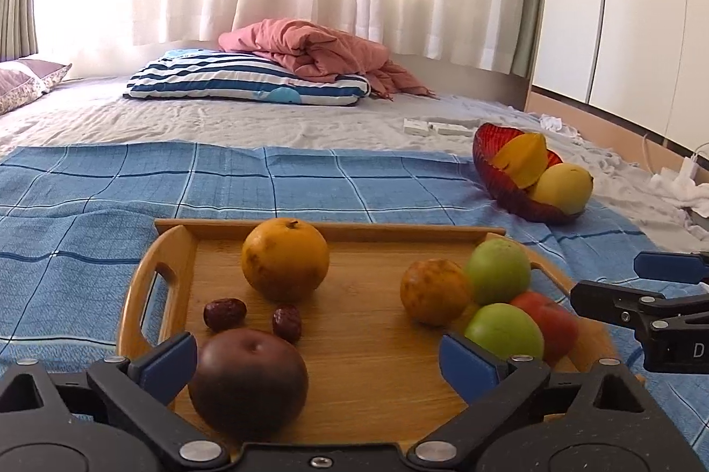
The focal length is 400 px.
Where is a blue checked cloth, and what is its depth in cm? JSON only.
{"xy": [54, 233], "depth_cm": 34.6}
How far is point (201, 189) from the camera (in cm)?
46.2
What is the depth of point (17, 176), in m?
0.42
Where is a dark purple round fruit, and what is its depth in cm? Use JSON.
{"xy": [248, 386], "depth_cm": 18.2}
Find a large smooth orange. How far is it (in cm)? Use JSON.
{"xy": [285, 260], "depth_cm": 28.0}
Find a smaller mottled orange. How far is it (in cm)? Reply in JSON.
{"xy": [436, 292], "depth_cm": 27.5}
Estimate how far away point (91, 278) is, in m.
0.30
